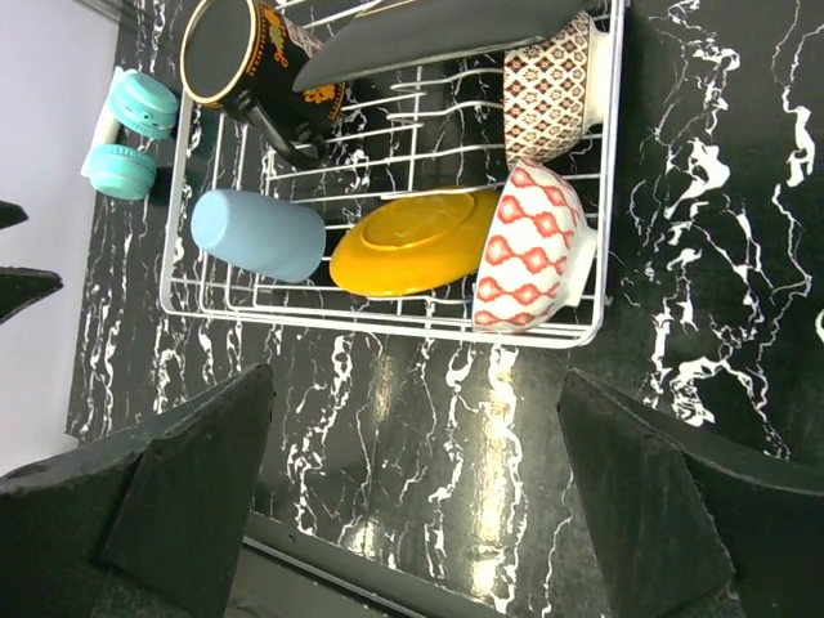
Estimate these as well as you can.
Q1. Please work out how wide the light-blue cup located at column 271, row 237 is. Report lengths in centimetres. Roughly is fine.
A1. 7 cm

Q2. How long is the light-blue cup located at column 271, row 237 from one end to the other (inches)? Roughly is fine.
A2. 5 in

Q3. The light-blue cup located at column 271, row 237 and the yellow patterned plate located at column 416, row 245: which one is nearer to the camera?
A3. the yellow patterned plate

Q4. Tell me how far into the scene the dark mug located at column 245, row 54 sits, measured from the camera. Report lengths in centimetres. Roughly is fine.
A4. 40 cm

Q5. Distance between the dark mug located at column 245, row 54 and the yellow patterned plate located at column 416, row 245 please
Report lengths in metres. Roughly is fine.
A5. 0.22 m

